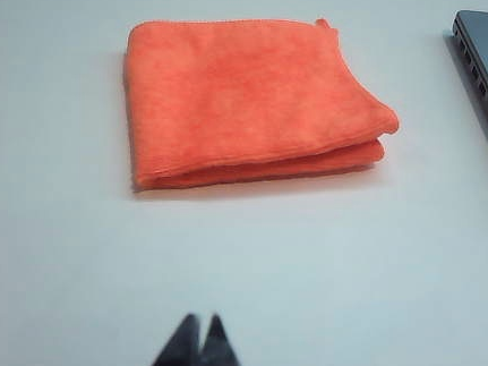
In reality, the rag is 6.0 in wide.
